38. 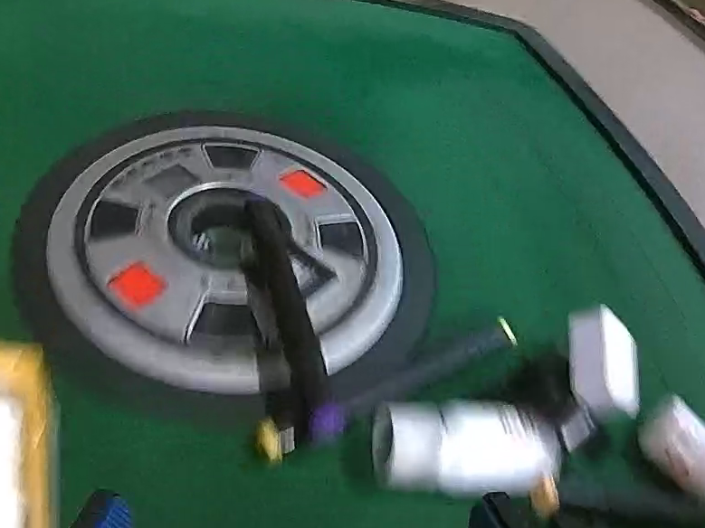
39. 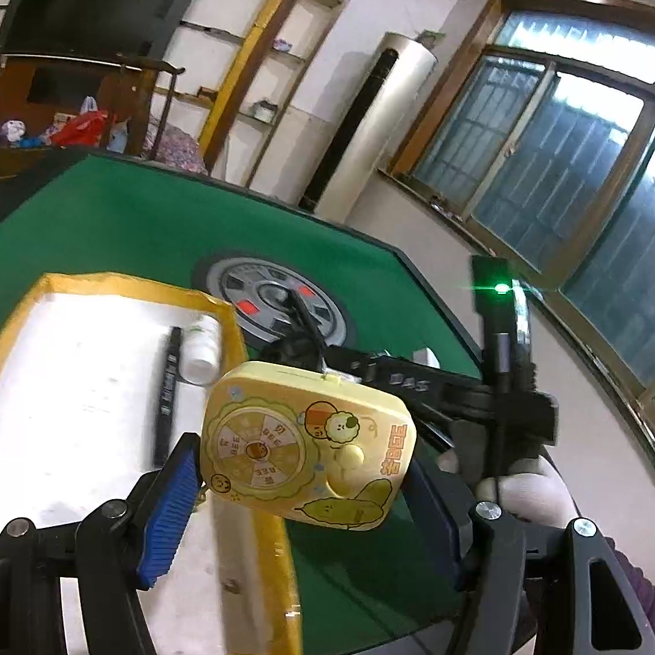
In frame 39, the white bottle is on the left.
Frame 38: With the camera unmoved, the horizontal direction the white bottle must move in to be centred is left.
